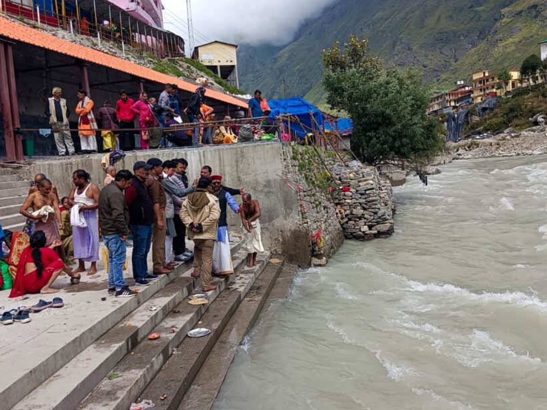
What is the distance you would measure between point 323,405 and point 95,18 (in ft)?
93.2

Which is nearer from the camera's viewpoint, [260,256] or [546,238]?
[260,256]

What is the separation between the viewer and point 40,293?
5.49 metres

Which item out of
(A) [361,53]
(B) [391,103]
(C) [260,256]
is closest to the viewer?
(C) [260,256]

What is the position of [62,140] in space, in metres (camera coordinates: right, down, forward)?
(-5.28, -1.63, 10.63)

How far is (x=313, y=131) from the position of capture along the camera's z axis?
13177 mm

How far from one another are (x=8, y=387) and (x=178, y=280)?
11.4 ft

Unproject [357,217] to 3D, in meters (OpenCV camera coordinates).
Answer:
(2.42, 0.37, 12.45)

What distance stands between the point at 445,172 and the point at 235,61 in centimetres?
2561

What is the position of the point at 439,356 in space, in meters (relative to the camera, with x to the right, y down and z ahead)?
(2.11, 1.93, 5.49)

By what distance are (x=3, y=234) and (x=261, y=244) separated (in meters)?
4.69

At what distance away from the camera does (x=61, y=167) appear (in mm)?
9614

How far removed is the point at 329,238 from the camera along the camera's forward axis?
11.0 m

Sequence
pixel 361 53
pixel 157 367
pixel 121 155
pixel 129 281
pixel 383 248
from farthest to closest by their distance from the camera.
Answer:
pixel 361 53 → pixel 383 248 → pixel 121 155 → pixel 129 281 → pixel 157 367

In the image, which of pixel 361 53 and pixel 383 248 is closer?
pixel 383 248

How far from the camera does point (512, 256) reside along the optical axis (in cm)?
1020

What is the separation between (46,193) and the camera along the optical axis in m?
6.37

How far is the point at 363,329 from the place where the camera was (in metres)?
6.38

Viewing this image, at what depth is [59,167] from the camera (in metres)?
9.57

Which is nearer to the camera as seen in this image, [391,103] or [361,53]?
[391,103]

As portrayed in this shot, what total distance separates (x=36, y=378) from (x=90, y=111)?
28.0ft

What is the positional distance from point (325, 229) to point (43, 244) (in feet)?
22.4

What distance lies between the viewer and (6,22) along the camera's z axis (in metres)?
10.5
